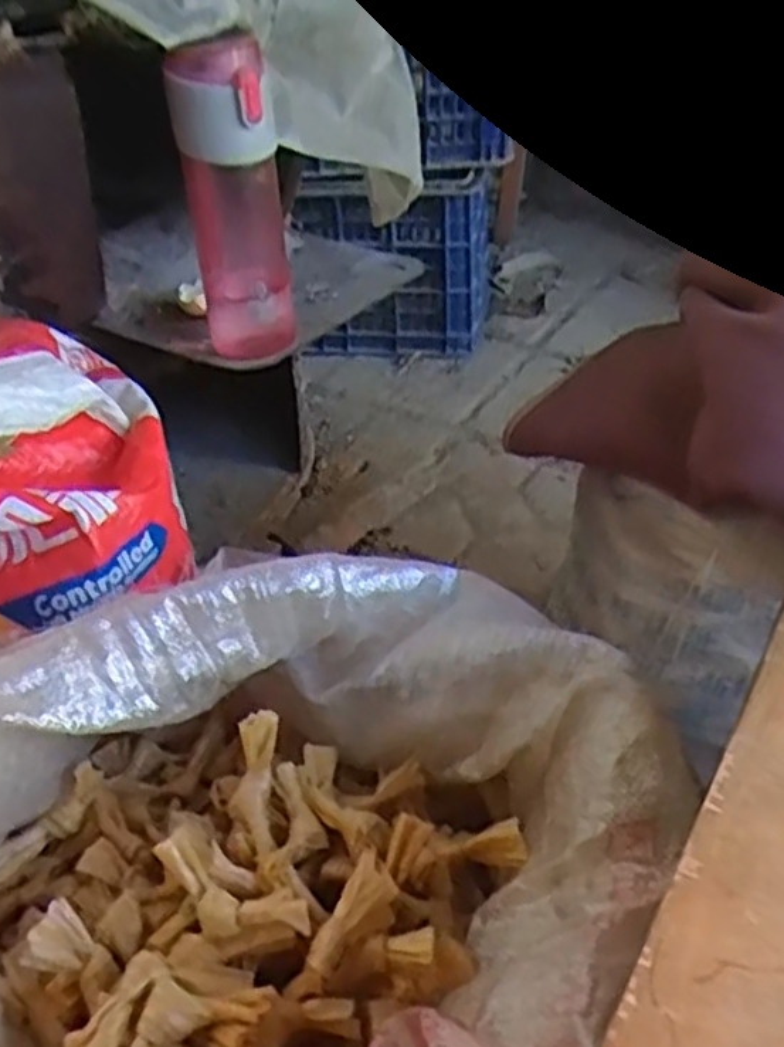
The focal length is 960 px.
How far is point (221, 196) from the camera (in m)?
0.684
